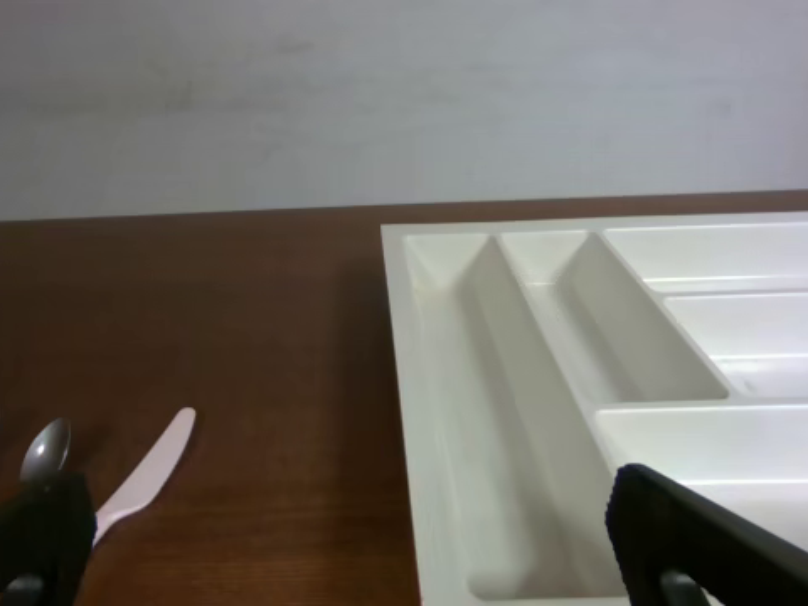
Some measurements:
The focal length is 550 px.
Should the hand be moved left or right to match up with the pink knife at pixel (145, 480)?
left
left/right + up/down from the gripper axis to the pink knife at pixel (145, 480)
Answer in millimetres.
left 118, down 151
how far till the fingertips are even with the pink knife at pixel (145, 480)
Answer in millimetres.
160
